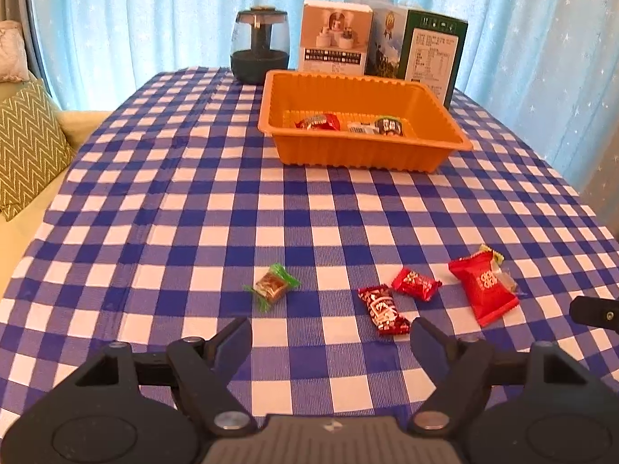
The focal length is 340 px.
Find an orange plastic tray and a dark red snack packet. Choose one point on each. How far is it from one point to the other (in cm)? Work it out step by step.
Orange plastic tray: at (291, 94), depth ≈ 52.3 cm
Dark red snack packet: at (385, 314), depth ≈ 26.3 cm
Difference across the image ≈ 31.9 cm
Depth difference = 52.3 - 26.3 = 26.0 cm
Total distance = sqrt(difference across the image^2 + depth difference^2) = sqrt(31.9^2 + 26.0^2) = 41.2 cm
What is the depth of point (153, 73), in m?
0.930
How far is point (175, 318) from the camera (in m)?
0.253
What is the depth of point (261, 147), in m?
0.458
